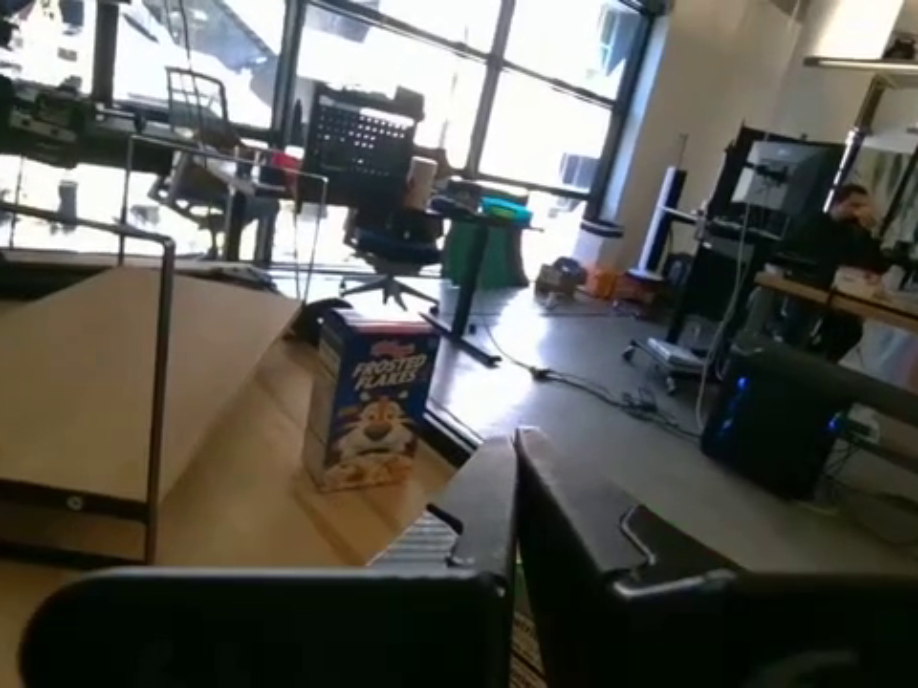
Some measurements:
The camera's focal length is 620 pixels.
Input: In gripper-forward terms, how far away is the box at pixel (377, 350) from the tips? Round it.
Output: About 28 cm, forward only.
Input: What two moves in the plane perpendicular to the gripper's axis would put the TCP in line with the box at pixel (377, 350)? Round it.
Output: Go 6 cm left and 9 cm down.
